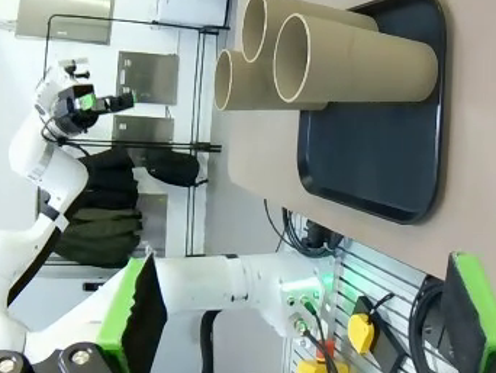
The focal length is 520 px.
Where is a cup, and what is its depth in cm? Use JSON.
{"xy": [327, 61], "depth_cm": 47.7}
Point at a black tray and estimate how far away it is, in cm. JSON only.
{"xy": [372, 157], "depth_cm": 65.4}
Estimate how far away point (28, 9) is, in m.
3.82
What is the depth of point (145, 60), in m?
4.29
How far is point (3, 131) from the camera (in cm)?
381.7
